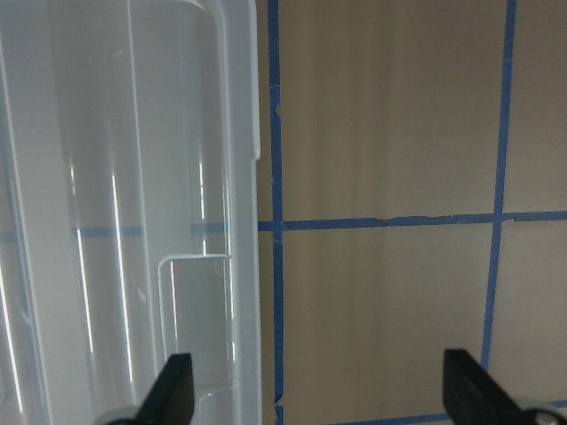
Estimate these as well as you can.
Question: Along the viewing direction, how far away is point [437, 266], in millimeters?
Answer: 439

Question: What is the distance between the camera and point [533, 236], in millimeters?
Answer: 445

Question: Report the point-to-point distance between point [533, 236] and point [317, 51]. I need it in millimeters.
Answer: 304

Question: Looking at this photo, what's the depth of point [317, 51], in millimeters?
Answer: 381

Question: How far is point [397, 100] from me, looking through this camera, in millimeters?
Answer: 399

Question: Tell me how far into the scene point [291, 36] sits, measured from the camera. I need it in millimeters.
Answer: 376

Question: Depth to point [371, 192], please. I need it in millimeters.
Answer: 415

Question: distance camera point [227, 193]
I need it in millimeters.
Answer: 398

